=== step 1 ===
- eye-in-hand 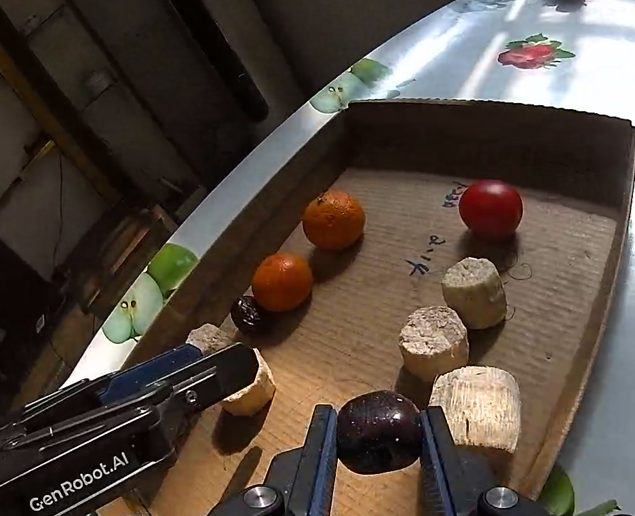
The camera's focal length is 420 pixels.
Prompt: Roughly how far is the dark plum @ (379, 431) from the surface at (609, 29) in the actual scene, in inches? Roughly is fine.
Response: 18

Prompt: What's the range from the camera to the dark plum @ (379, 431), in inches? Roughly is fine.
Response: 4

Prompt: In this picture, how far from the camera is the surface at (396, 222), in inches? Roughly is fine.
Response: 9

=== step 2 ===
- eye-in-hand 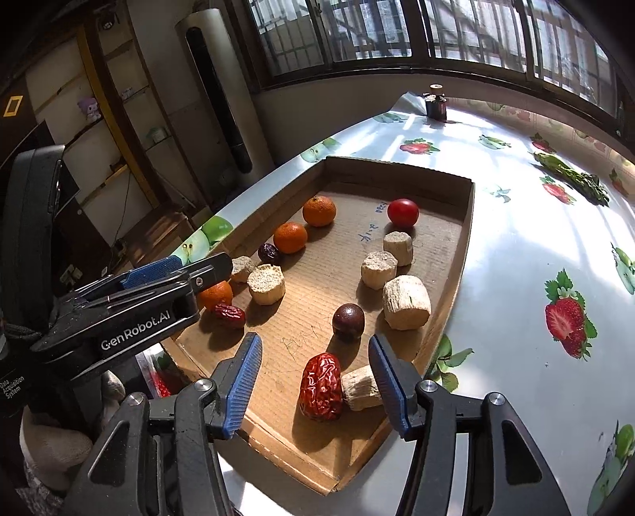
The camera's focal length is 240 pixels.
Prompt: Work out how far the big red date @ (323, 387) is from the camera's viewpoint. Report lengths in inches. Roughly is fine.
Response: 5

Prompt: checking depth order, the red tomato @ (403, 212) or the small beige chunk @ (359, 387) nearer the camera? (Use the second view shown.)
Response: small beige chunk

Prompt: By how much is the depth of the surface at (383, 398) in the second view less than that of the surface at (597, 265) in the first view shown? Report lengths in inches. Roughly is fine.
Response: 3

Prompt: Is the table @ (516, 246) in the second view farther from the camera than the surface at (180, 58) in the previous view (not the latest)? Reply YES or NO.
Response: NO

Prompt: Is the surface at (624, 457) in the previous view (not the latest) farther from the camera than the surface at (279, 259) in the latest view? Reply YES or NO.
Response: NO

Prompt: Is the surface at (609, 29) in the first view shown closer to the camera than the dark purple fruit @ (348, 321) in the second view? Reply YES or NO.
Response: NO

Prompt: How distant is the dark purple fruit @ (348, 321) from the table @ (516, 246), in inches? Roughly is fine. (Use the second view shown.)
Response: 8

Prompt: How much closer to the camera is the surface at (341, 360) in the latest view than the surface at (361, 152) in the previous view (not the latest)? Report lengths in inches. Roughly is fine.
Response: 6

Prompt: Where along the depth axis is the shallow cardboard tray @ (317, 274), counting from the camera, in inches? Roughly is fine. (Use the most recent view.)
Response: 9

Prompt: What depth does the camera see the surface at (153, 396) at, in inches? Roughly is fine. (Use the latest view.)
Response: 6

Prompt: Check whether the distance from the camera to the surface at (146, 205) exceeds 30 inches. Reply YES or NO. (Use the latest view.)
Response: YES

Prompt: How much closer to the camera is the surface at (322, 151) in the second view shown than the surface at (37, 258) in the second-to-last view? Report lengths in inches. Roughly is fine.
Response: 52

